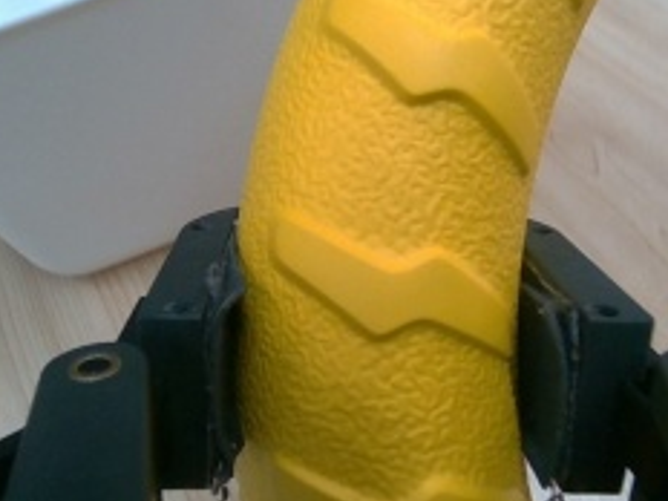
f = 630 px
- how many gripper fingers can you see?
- two
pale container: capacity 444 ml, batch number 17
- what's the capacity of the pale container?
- 444 ml
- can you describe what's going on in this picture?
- a curved yellow thing with a bumpy texture and raised zigzag bands is between two black gripper fingers. behind it on the left is part of a plain whitish container with a rounded corner. it all seems to be above a light wood-grain surface.
- Is the bin at <50, 96> nearer to the point the photo was taken from than the spot at <536, 341>? Write 1 for yes and 0 for no.
- 0
- I'd like the distance from the camera to the spot at <476, 309>. Measure in millimeters. Reply in plain English.
- I'd estimate 79 millimetres.
- between the spot at <162, 303> and the spot at <171, 84> which is further from camera
Reply in plain English.
- Looks like the spot at <171, 84>.
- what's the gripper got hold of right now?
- it's holding a curved, textured yellow object that looks like rubber or plastic.
